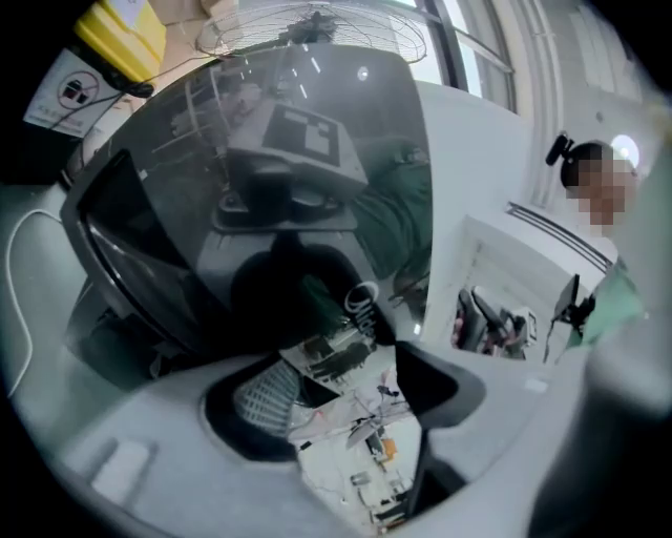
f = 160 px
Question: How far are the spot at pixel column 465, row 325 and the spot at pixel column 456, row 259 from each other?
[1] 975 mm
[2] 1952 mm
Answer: 2

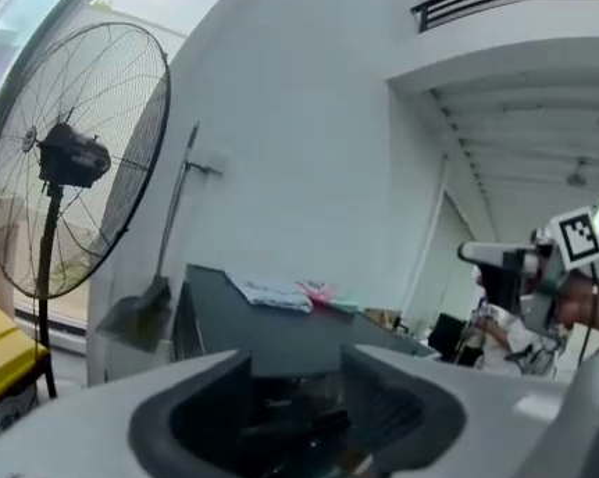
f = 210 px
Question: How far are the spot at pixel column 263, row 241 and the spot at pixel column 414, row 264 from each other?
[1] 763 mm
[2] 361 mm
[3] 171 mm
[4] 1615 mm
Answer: 4

